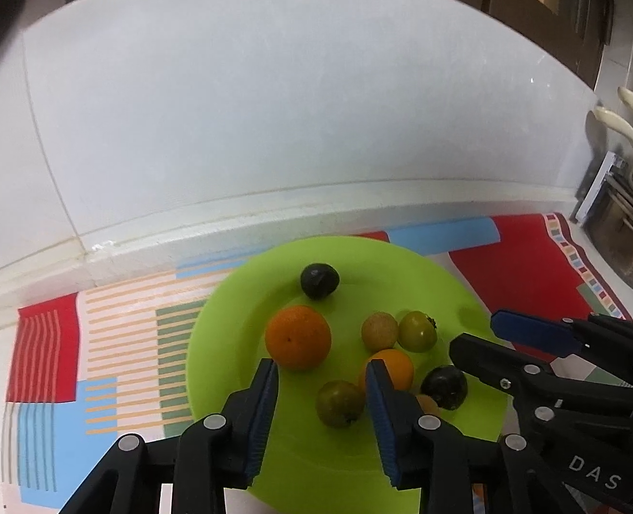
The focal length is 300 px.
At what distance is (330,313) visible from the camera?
216mm

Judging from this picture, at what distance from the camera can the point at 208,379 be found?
0.522 feet

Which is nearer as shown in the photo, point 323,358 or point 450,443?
point 450,443

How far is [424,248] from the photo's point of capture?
0.915ft

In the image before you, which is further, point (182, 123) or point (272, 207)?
point (272, 207)

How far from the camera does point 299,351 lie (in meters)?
0.163

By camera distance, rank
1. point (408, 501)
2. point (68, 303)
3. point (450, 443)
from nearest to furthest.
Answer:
point (450, 443) < point (408, 501) < point (68, 303)

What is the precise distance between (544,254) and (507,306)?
14.0 cm

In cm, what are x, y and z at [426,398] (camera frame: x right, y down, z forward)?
(6.3, 7.9, 14.4)

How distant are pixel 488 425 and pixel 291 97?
256 mm

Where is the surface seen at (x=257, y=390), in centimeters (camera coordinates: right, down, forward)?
(-2.1, 4.7, 9.5)

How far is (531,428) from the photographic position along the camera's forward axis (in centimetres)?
6.1

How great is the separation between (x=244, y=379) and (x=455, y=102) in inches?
11.19

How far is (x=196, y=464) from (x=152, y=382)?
146 millimetres

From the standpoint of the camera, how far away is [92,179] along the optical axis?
0.554 ft

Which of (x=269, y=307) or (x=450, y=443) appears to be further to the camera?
(x=269, y=307)

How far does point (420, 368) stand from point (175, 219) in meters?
0.217

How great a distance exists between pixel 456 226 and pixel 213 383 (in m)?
0.283

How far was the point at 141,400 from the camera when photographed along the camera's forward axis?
0.157 m

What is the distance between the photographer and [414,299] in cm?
22.5

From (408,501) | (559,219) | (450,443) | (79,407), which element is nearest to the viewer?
(450,443)

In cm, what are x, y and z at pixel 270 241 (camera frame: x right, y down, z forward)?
(-3.9, -1.4, 24.8)

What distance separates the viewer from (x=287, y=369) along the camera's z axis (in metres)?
0.180
